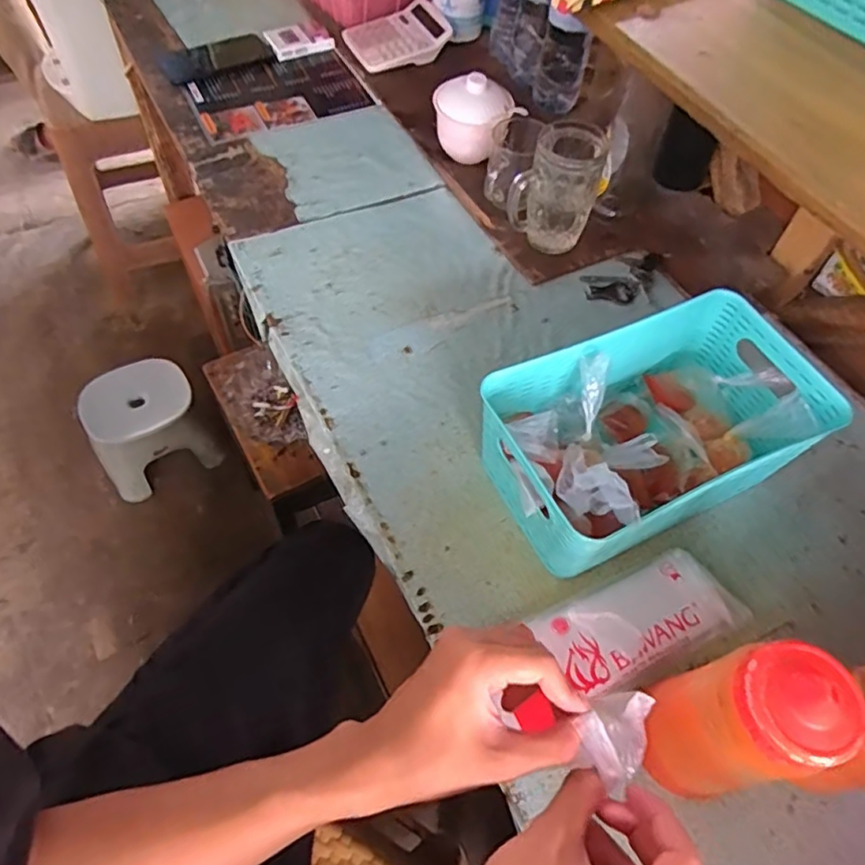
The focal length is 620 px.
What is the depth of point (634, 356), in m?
0.491
